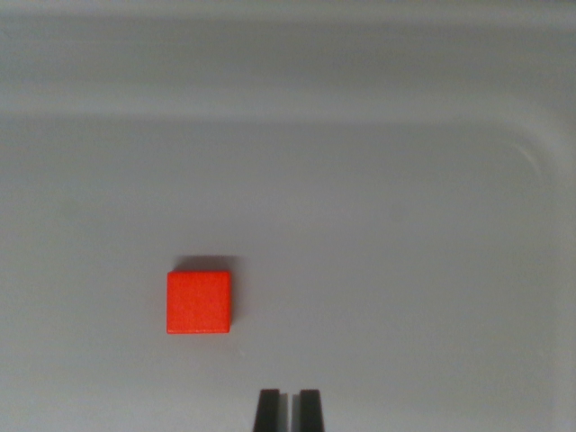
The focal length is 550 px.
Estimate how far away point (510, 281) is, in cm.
42.5
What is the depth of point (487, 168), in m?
0.424
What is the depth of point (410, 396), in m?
0.421
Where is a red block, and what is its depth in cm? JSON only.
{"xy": [199, 294], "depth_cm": 39.5}
